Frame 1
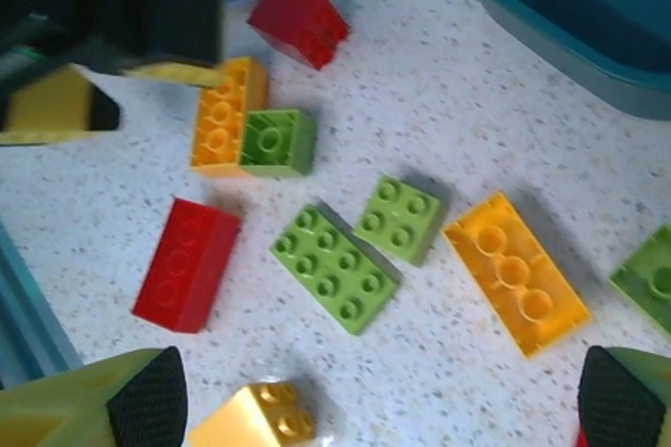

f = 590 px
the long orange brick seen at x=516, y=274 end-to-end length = 6.3 centimeters
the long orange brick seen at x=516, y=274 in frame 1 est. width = 3.1 centimeters
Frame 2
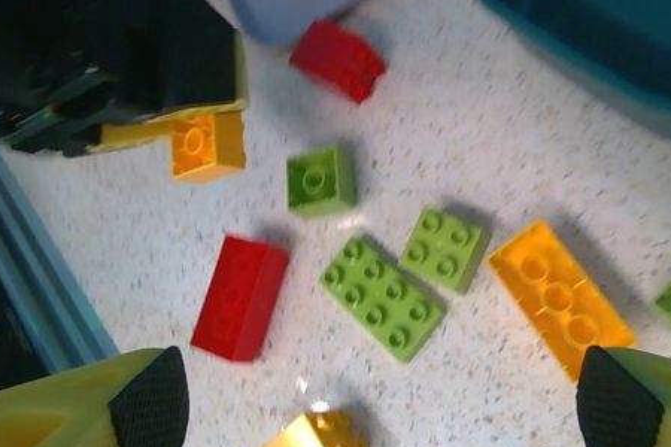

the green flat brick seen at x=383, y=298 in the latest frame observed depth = 29.0 centimeters
